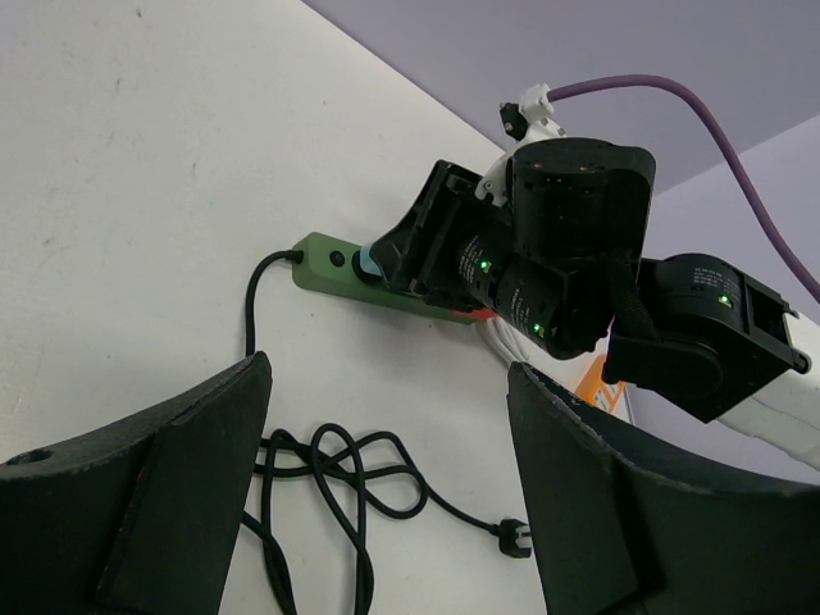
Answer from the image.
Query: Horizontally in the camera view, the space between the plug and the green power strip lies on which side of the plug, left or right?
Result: Left.
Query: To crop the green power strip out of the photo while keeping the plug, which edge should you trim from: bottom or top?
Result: Top.
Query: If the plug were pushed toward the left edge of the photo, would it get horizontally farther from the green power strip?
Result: No.
